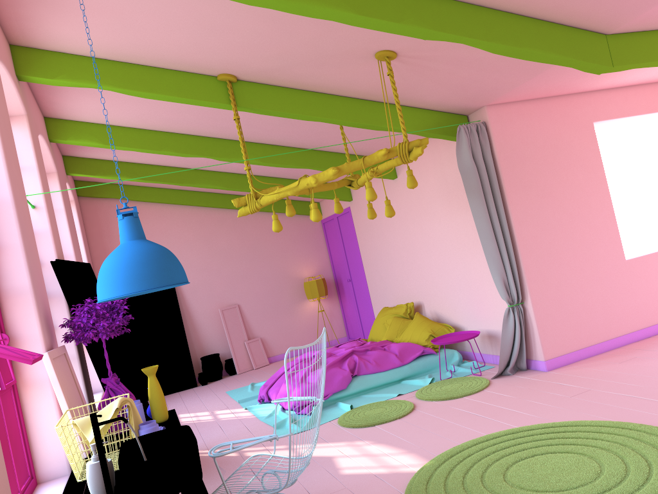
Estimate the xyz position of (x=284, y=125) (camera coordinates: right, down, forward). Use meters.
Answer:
(-0.55, -1.57, 6.97)

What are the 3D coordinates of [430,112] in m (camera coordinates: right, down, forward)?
(1.13, -1.57, 6.32)

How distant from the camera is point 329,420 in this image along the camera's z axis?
6089mm

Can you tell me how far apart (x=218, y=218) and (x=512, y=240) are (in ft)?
21.3

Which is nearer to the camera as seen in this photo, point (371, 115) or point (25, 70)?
point (25, 70)

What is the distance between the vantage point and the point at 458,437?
4.71 meters

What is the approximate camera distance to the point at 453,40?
13.7 feet

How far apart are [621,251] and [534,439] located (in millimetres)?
3367

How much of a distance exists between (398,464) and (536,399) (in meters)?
1.62

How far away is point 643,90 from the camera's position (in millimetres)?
6926

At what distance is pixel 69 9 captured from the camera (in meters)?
4.40

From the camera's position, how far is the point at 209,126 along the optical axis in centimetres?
709

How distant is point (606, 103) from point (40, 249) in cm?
634

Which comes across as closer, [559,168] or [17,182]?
[17,182]

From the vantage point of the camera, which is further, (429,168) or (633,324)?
(429,168)

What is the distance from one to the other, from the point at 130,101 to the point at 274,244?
549cm

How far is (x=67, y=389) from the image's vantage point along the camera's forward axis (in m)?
3.56

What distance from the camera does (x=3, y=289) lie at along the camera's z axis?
3495 mm

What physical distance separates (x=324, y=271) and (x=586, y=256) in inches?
242

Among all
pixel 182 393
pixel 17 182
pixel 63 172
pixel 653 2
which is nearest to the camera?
pixel 17 182

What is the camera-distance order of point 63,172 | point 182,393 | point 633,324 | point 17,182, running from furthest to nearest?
1. point 182,393
2. point 63,172
3. point 633,324
4. point 17,182

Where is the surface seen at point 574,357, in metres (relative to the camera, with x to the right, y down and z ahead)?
(2.68, 1.14, 6.21)

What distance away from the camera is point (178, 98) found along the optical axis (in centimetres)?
546
